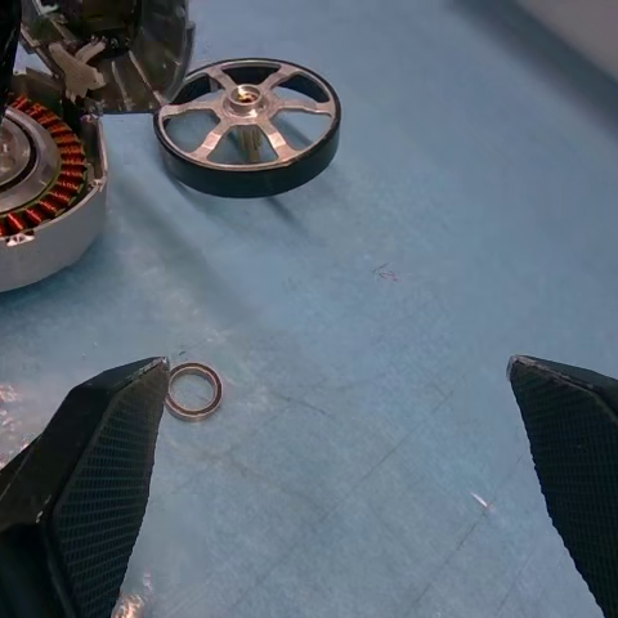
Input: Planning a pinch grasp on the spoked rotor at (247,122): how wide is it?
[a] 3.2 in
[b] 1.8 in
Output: [a]
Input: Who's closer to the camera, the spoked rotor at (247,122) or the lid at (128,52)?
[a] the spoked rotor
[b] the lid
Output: [b]
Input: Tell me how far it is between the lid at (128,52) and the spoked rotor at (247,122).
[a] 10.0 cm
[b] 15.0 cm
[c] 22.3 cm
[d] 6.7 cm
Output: [d]
